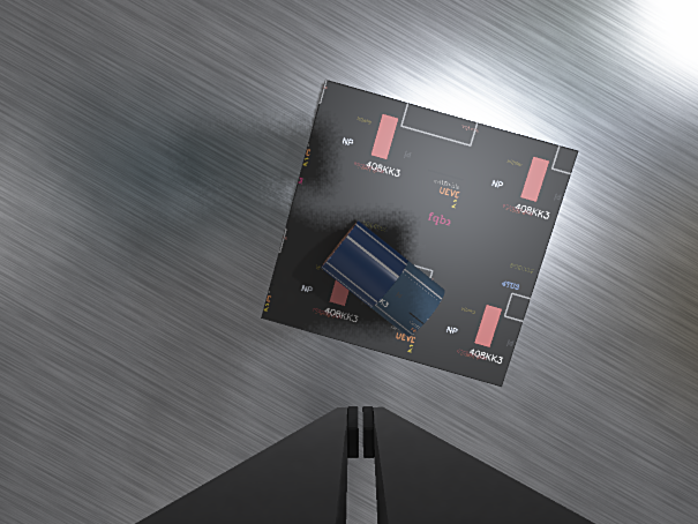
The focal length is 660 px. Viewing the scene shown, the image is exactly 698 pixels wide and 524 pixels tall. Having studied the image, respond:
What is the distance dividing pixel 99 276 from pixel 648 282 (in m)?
0.333

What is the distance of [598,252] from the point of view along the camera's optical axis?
39.7 cm

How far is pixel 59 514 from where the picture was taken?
43.1cm

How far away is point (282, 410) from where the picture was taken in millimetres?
416

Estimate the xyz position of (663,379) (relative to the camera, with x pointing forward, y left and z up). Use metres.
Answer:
(0.406, -0.191, -0.071)

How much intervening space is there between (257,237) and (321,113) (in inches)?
3.35

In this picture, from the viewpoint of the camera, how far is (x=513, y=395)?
410 millimetres

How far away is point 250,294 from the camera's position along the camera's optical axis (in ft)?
1.337

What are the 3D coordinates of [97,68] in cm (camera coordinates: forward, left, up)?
(39.3, 15.0, 11.5)

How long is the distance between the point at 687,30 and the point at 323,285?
25.3 centimetres

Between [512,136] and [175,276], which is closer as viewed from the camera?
[512,136]

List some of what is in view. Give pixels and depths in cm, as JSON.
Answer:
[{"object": "battery", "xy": [383, 279], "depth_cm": 34.8}, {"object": "box", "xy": [428, 212], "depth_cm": 37.5}]

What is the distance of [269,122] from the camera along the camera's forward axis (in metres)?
0.393

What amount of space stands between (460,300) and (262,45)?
0.188 metres

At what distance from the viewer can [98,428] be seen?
0.422 metres

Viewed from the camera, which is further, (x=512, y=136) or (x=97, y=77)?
(x=97, y=77)

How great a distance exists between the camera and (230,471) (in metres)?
0.094
